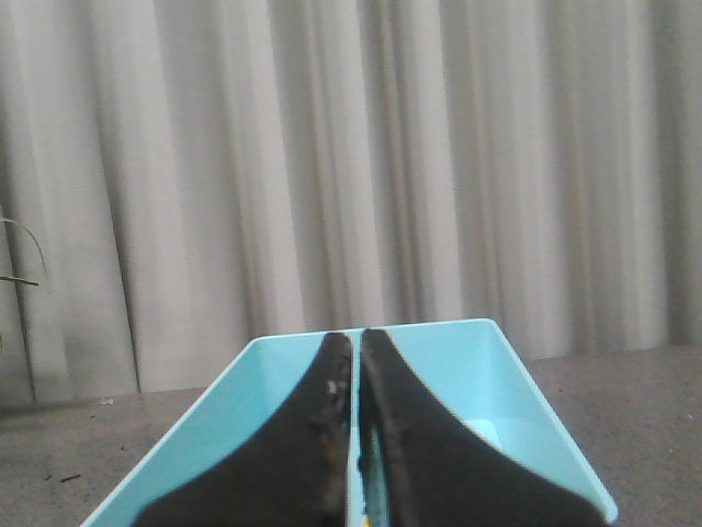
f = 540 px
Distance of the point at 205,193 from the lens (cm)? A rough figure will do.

69 centimetres, roughly.

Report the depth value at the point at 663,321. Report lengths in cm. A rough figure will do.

Around 70 centimetres.

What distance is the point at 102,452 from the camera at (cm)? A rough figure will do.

I'd say 56 centimetres.

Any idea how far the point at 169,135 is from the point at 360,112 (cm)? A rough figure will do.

Roughly 24 centimetres.

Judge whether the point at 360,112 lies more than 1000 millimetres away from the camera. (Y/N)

N

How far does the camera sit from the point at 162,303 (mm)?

It's 716 millimetres away.

